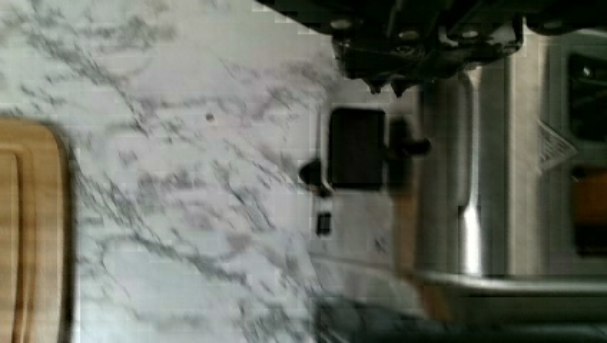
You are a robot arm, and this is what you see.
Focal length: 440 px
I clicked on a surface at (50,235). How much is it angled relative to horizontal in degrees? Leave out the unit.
1
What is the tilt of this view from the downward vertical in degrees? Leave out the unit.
15
